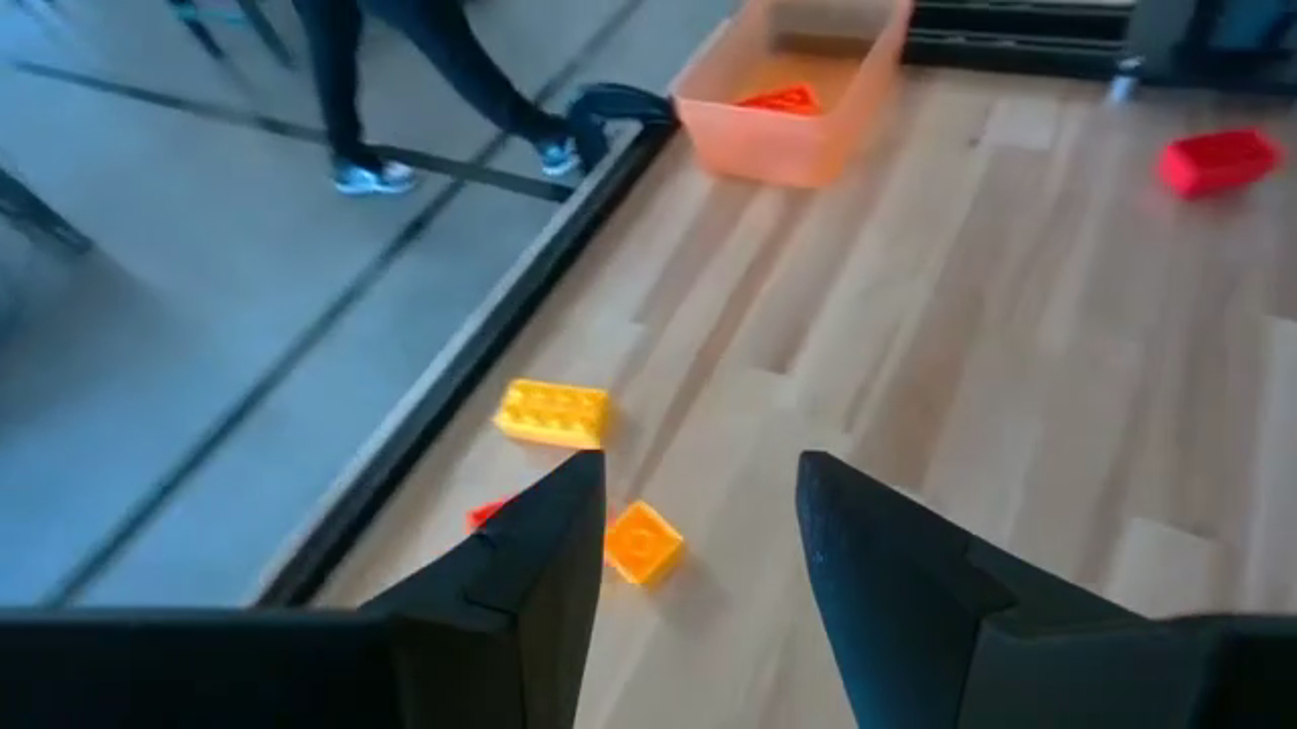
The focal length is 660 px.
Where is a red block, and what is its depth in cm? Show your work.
Position in the image: (1212, 163)
Edge pixels: (1214, 134), (1225, 188)
Apparent size = √((1225 - 1214)² + (188 - 134)²) = 55 px
True size ≈ 3.4 cm
Distance from the camera = focal length × true size / apparent size = 660 × 3.4 / 55 = 40.8 cm
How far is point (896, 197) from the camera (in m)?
0.462
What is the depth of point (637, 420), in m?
0.399
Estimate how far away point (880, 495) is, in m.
0.088
